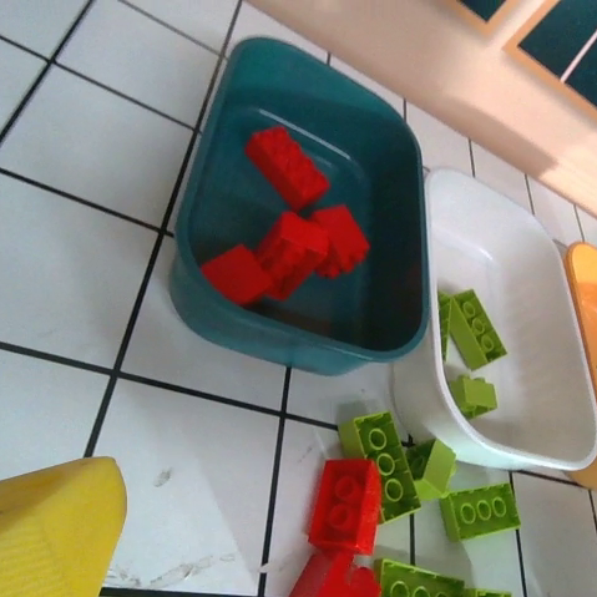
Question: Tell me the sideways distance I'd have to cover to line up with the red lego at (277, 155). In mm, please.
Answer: left 65

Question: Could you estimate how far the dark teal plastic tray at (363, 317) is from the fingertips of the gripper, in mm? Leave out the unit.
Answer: 275

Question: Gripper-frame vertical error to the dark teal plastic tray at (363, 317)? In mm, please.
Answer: down 101

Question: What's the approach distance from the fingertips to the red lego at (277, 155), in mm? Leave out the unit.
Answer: 314

